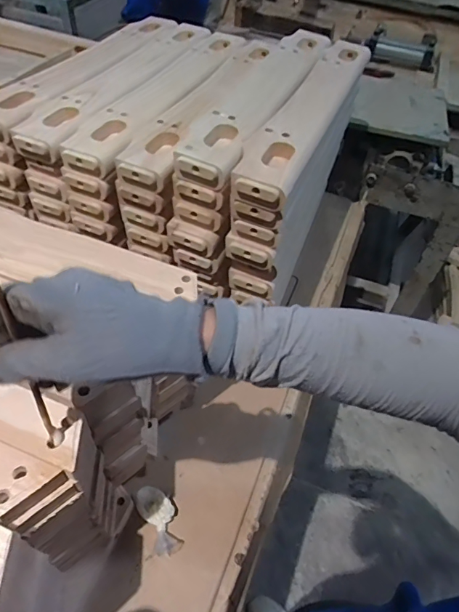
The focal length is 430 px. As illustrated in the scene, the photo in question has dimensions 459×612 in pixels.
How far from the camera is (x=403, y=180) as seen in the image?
1001mm

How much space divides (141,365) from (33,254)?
0.283 meters

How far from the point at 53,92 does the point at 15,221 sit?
24.4 centimetres

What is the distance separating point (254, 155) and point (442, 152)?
84.7 centimetres

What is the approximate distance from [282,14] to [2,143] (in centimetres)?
141.7

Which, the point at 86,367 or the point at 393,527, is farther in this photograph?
the point at 393,527

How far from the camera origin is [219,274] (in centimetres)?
58.5

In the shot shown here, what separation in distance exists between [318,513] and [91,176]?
45.66 inches

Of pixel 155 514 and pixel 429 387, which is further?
pixel 155 514

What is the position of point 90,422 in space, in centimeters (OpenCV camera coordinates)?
(-11.8, 9.9, 36.4)

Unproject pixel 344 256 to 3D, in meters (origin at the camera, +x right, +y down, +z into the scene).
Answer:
(0.228, -0.097, 0.849)

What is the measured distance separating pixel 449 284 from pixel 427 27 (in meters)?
0.920

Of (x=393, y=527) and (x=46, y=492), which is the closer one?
(x=46, y=492)

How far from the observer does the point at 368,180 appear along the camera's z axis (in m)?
1.037

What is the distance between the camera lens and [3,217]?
483 mm

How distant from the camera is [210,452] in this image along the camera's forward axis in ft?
1.930

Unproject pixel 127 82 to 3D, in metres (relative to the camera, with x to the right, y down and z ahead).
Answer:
(-0.154, -0.337, 0.645)

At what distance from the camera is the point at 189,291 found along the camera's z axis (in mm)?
435

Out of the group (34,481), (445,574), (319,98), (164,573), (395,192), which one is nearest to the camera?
(34,481)

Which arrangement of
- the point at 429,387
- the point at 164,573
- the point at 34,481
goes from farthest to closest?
the point at 164,573, the point at 34,481, the point at 429,387

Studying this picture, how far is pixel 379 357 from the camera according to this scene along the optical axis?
0.270 meters

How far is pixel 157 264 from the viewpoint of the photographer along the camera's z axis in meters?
0.461

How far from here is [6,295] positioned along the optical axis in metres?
0.235
